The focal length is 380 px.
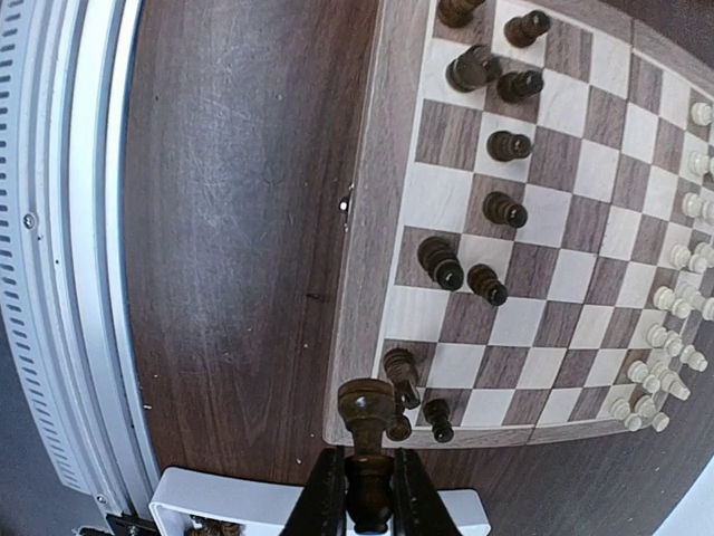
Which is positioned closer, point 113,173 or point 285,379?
point 113,173

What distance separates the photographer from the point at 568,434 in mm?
236

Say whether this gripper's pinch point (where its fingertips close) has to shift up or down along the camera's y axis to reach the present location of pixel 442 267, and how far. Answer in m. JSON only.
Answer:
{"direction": "up", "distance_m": 0.054}

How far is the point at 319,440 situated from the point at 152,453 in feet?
0.470

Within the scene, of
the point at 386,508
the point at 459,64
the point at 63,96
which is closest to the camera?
the point at 386,508

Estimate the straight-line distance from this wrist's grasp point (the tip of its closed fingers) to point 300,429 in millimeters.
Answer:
171

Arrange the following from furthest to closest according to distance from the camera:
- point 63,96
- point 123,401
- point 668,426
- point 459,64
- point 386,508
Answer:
1. point 668,426
2. point 123,401
3. point 63,96
4. point 459,64
5. point 386,508

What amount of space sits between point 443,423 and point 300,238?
0.131 meters

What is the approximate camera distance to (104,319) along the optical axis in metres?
0.210

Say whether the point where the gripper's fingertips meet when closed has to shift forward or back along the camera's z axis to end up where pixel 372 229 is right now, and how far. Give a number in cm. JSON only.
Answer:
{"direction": "forward", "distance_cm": 8.8}

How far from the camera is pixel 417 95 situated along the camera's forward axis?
161 millimetres

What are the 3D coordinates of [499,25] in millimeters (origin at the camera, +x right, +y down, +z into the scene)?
(66, -117, 151)

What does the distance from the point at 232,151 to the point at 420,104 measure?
9.9cm

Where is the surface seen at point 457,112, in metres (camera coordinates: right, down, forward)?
(0.045, -0.072, 0.164)

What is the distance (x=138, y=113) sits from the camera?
0.573ft

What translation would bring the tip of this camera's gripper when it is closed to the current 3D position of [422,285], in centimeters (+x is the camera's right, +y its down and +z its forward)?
(2.8, -4.4, 9.8)

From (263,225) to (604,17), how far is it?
22.5 centimetres

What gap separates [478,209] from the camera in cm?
18.0

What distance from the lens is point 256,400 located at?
23.5cm

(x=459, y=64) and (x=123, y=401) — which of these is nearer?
(x=459, y=64)

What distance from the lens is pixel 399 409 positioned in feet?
0.634

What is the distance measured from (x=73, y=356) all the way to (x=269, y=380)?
0.506 ft

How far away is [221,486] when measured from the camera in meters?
0.247

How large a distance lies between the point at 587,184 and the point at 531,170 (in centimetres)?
3.7

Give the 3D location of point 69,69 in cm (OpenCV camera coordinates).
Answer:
(-17.6, -11.7, 15.9)

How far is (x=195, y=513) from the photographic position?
0.218 meters

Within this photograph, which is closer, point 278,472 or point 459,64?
point 459,64
